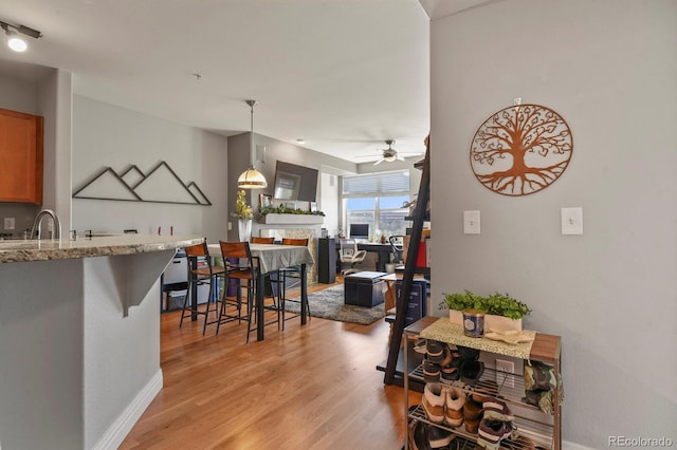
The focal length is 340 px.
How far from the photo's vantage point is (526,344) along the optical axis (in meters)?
1.43

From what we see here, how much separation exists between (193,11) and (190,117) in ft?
8.38

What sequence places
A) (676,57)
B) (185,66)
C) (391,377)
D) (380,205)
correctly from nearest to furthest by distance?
1. (676,57)
2. (391,377)
3. (185,66)
4. (380,205)

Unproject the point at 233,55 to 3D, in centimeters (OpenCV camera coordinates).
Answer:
(-88, -142, 287)

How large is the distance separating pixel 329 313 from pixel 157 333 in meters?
2.29

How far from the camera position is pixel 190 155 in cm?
507

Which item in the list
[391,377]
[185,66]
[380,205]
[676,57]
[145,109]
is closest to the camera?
[676,57]

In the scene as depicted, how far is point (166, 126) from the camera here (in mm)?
4734

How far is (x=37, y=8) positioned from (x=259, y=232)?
12.3ft

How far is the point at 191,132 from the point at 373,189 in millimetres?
4277

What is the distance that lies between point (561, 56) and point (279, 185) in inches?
182

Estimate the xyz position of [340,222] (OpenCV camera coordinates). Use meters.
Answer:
(0.04, -0.06, 8.32)

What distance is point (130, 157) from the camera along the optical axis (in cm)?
433

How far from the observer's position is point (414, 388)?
90.7 inches

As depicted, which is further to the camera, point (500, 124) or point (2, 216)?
point (2, 216)

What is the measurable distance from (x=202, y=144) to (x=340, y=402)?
4421 mm

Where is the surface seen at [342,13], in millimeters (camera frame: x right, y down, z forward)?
(25, -1432, 2311)

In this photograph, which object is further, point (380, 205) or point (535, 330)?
point (380, 205)

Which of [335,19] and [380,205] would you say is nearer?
[335,19]

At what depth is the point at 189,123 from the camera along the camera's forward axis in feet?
15.9

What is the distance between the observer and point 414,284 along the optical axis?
312 centimetres

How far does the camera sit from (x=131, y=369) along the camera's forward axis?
1.88m

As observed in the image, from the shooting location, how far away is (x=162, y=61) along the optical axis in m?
2.96
